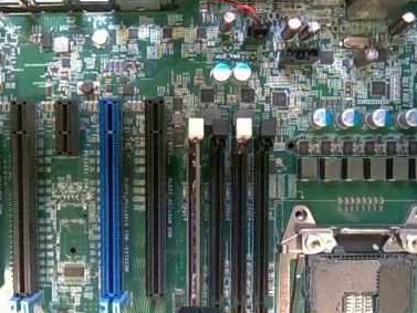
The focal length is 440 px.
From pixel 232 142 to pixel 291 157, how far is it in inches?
1.14

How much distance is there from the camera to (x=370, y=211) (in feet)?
0.69

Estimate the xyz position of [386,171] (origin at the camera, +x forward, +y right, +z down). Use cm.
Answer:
(20.5, 8.0, 0.7)

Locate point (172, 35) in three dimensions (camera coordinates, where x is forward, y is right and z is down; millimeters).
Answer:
(205, -17, -56)

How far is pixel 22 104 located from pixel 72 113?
22mm

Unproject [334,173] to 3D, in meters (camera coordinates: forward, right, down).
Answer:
(0.204, 0.057, 0.008)

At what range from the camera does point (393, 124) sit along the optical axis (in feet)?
0.69

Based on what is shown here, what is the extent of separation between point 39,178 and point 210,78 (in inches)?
3.65

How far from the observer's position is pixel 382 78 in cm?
21.2

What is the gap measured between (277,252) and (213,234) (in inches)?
1.24

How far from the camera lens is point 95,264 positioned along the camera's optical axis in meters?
0.20

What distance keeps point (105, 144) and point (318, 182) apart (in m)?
0.10

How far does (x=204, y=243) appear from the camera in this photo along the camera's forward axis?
7.93 inches

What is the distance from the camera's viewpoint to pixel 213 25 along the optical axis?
20.7cm

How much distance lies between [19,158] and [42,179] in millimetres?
14

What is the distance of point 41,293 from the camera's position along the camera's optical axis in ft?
0.64

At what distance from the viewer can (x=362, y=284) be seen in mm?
206

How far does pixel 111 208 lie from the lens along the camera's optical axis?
194 millimetres
